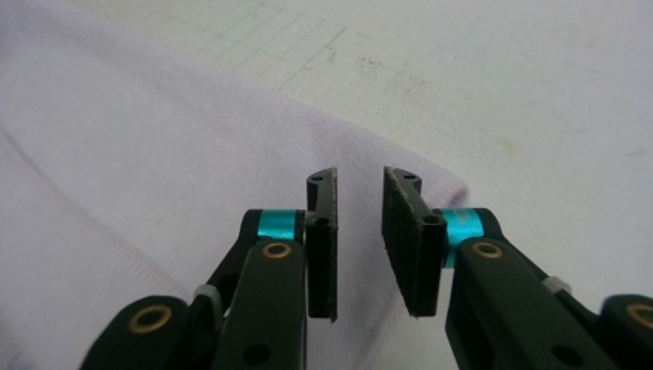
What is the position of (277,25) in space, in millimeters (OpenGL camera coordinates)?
(-35, 115, -242)

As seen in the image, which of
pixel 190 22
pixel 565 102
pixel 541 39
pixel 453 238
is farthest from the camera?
pixel 190 22

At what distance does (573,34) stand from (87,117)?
303 millimetres

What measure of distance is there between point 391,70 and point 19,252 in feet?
0.706

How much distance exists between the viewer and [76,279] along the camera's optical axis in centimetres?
14.7

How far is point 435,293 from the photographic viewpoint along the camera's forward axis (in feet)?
0.253

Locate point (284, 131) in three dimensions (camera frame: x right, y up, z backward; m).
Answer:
(-0.023, 0.029, -0.182)

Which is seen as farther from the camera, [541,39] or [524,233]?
[541,39]

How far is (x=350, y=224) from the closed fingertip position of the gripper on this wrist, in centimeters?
2.8

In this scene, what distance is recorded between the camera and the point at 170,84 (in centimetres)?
21.7

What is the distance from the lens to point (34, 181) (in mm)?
182

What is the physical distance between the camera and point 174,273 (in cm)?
14.3

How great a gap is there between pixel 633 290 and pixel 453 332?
0.319ft

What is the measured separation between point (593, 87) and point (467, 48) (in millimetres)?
70

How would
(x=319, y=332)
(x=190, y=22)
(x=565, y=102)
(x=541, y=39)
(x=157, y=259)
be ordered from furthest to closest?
(x=190, y=22) → (x=541, y=39) → (x=565, y=102) → (x=157, y=259) → (x=319, y=332)

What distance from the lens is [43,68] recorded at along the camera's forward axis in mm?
245

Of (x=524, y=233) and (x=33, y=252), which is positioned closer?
(x=524, y=233)

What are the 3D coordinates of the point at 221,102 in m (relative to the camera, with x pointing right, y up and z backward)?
(-0.063, 0.049, -0.201)

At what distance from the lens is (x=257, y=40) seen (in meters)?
0.233

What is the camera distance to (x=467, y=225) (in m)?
0.077

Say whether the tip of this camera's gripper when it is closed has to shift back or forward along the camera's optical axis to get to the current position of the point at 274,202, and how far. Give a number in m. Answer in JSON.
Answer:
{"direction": "forward", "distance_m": 0.045}

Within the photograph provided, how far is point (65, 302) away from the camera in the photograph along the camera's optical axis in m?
0.142

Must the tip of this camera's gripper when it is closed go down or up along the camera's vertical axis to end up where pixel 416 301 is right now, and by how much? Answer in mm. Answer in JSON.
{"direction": "down", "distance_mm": 21}

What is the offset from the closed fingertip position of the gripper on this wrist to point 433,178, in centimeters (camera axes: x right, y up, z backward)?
(3.9, 0.9, -3.7)

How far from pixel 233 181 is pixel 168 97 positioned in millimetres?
86

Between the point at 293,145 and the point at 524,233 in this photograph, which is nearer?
the point at 524,233

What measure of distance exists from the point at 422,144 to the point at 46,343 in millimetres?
183
